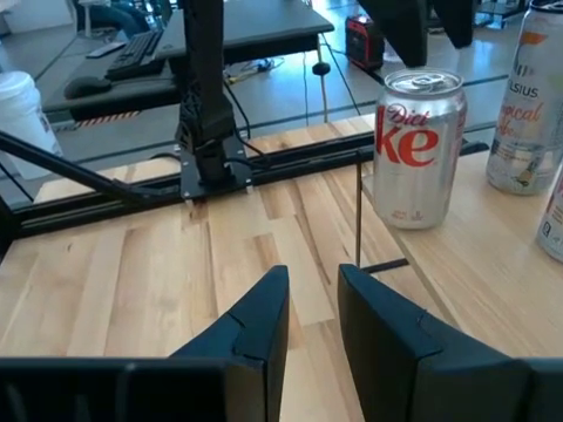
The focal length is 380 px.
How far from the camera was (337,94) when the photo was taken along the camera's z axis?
3137 millimetres

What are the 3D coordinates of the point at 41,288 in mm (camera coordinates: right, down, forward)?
(-346, 112, 545)

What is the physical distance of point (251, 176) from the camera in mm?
673

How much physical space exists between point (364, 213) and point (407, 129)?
326 millimetres

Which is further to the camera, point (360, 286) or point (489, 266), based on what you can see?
point (489, 266)

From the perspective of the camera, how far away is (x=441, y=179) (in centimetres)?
29.8

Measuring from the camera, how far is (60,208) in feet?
2.228

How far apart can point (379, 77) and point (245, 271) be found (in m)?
3.185

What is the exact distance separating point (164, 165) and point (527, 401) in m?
0.798

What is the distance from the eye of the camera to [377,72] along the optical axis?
3.433m

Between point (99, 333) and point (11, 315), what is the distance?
14.4 centimetres

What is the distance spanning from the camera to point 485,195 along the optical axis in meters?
0.359

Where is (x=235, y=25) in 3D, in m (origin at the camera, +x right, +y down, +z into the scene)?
(-0.132, -0.529, 1.086)

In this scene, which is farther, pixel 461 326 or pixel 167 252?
pixel 167 252

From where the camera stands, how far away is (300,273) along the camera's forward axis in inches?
19.98

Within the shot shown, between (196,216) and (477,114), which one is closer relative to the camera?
(196,216)

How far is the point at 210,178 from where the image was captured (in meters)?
0.665
